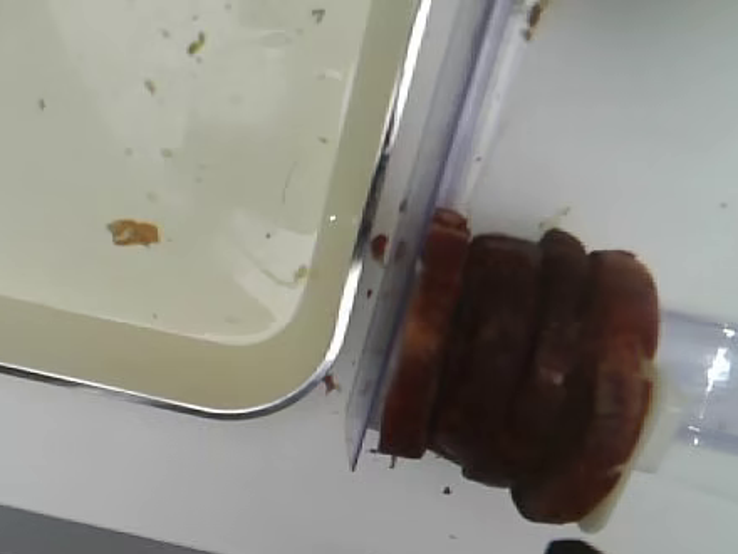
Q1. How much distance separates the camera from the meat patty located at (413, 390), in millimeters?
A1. 159 mm

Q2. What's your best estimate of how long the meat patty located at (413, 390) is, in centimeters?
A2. 5 cm

